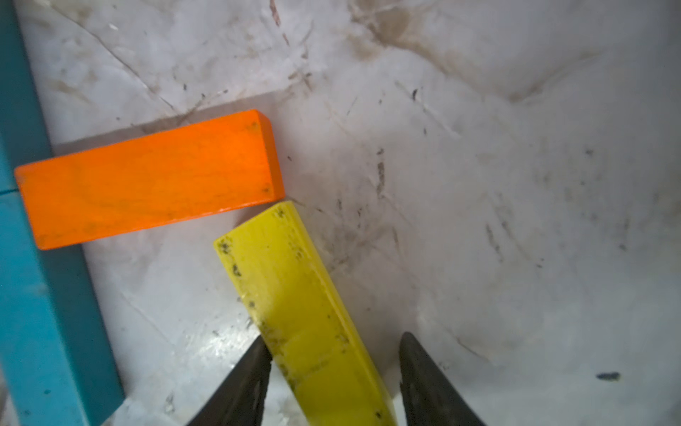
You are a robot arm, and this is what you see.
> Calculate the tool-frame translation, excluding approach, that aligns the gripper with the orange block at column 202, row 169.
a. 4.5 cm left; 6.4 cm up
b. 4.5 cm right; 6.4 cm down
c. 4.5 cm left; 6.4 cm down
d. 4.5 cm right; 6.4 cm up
a
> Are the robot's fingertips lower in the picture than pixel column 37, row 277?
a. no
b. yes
b
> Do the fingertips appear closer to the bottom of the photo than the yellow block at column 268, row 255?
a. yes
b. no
a
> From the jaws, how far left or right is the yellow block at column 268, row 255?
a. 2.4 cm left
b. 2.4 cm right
a
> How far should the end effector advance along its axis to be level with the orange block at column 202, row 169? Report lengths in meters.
0.014 m
